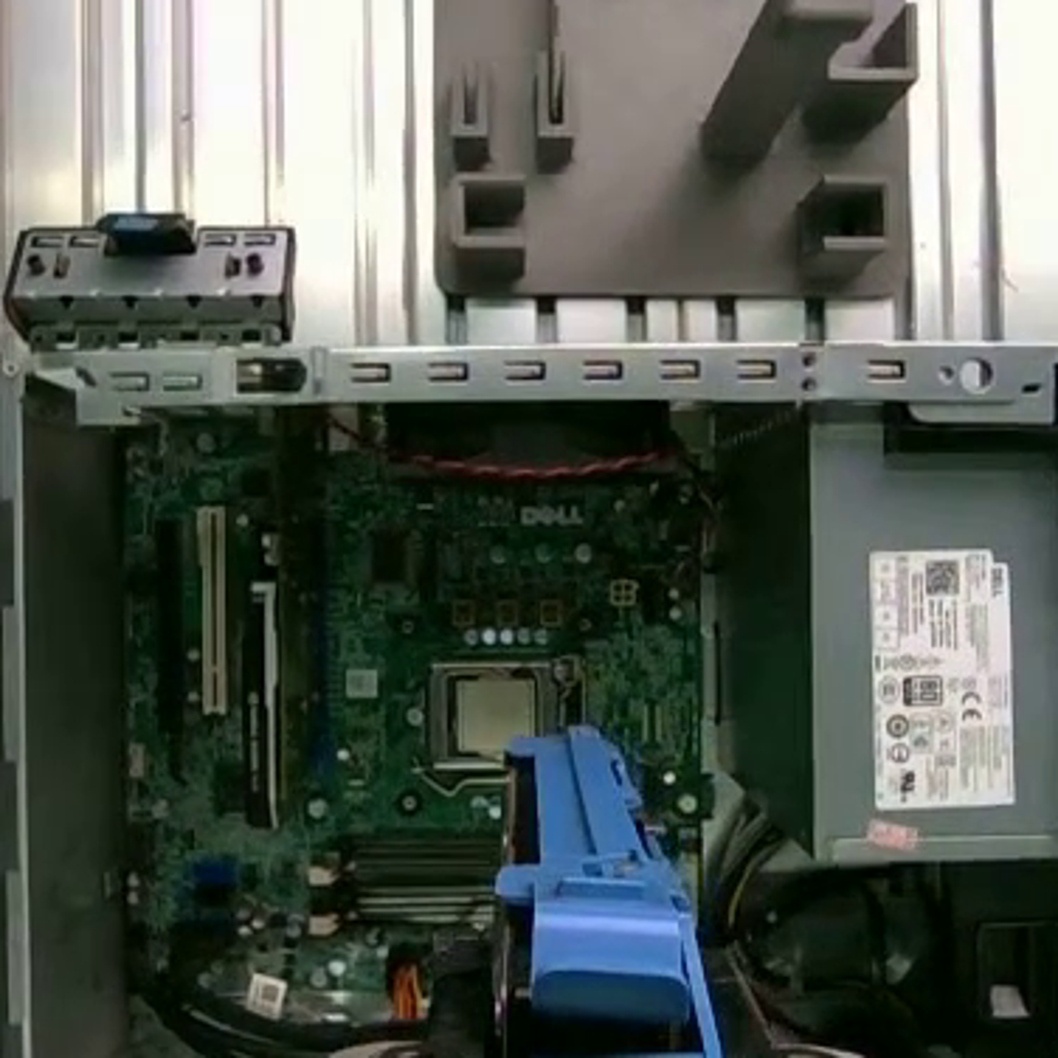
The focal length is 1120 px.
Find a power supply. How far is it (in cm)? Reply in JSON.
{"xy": [932, 676], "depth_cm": 33.4}
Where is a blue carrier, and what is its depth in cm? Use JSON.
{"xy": [600, 944], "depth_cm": 12.1}
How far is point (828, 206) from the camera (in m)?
0.461
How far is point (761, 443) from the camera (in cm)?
39.9
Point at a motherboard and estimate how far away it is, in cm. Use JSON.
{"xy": [440, 676], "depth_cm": 46.7}
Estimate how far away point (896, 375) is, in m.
0.319
